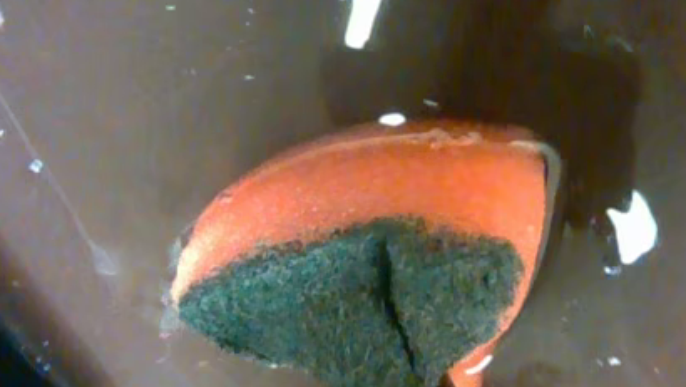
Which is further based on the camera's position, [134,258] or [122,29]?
[134,258]

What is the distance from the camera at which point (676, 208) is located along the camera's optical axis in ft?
0.247

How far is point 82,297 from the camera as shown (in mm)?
109

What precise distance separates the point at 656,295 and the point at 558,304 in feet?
0.051

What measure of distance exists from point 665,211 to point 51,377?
0.118 meters

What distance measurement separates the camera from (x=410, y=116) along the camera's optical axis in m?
0.079

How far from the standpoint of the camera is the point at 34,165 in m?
0.097

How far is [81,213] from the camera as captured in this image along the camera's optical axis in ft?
0.329

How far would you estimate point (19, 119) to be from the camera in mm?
94

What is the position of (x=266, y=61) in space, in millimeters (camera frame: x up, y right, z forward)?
(19, -11, 79)

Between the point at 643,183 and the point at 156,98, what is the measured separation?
0.242ft

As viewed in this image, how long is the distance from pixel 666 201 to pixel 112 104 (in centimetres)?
8.5

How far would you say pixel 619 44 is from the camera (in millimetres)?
67

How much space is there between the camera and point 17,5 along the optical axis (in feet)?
0.278

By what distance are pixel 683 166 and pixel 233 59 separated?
0.216 ft

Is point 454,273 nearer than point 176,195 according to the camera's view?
Yes

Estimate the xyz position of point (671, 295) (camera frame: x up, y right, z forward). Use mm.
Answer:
(-16, 53, 82)

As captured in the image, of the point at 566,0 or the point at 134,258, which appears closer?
the point at 566,0

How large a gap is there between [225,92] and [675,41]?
0.205 ft

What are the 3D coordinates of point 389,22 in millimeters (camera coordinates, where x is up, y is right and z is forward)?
(23, 6, 73)

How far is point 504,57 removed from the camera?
72 millimetres
